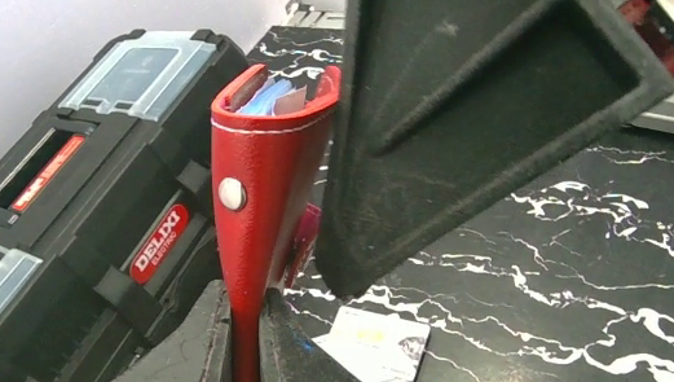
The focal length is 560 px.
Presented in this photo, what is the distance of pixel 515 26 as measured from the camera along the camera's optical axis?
0.110 m

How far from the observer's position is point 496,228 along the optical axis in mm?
563

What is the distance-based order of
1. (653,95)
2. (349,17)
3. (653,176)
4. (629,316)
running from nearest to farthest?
1. (653,95)
2. (349,17)
3. (629,316)
4. (653,176)

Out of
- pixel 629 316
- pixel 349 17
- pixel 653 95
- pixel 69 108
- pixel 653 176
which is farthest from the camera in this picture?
pixel 653 176

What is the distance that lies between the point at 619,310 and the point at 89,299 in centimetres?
42.4

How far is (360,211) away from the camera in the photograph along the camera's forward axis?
13.2cm

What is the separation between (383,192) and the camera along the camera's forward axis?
130 millimetres

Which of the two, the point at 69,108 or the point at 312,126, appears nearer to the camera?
the point at 312,126

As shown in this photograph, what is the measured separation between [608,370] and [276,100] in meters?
0.428

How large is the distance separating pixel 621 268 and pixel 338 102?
459 mm

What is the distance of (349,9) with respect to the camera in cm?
12.1

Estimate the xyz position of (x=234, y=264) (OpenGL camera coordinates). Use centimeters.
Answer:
(-2.2, -1.6, -11.6)

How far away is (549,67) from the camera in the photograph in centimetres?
11.3

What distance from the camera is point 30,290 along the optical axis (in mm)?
369

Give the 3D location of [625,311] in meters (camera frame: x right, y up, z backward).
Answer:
(0.230, -0.098, -0.481)

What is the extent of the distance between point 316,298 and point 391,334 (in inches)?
3.52

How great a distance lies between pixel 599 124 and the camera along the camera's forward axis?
4.21 inches

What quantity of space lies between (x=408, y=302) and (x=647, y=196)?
23.5cm

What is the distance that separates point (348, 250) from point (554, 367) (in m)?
0.389

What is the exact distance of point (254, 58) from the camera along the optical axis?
878 mm

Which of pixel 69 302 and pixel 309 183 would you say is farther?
pixel 69 302

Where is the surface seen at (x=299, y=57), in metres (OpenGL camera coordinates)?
(-0.058, 0.197, -0.849)

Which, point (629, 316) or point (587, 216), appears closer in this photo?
point (629, 316)
